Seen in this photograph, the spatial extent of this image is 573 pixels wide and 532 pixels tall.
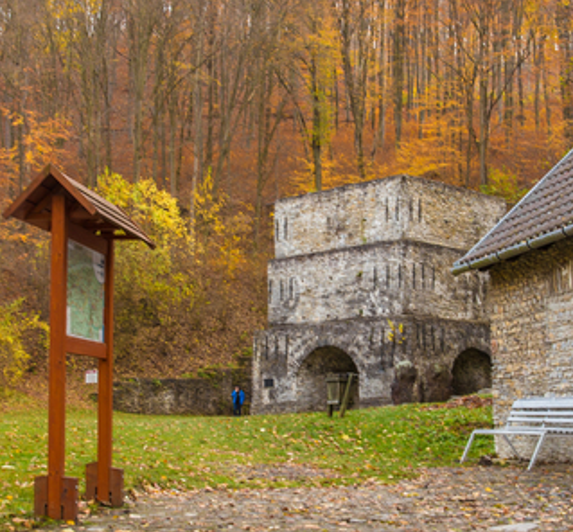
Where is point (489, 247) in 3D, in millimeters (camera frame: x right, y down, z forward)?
(3192, -291, 14087)

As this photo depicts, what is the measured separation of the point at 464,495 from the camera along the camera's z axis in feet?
32.1

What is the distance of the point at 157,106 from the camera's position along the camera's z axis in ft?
115

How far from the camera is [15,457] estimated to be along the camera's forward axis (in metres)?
11.4

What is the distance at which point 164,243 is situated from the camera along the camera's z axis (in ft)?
103

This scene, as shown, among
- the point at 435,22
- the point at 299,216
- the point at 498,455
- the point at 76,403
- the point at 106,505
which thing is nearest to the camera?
the point at 106,505

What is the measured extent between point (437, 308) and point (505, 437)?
16978 millimetres

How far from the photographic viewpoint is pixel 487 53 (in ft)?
119

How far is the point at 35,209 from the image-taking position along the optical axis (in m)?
8.31

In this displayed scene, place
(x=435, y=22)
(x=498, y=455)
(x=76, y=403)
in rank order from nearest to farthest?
1. (x=498, y=455)
2. (x=76, y=403)
3. (x=435, y=22)

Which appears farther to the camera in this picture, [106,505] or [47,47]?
[47,47]

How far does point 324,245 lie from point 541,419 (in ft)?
64.8

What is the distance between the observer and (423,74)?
129 feet

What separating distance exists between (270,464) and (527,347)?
4303mm

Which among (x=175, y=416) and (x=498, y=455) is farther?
(x=175, y=416)

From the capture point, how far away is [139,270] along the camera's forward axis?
31406 mm

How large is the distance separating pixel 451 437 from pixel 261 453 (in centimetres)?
344

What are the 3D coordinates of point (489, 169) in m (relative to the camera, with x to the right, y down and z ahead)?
(8.49, -3.99, 37.62)

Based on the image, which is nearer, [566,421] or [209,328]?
[566,421]

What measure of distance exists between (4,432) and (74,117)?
21.6m

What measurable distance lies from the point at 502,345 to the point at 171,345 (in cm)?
1920

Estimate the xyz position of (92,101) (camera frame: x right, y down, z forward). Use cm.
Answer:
(-692, -585, 3290)

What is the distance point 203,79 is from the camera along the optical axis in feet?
118
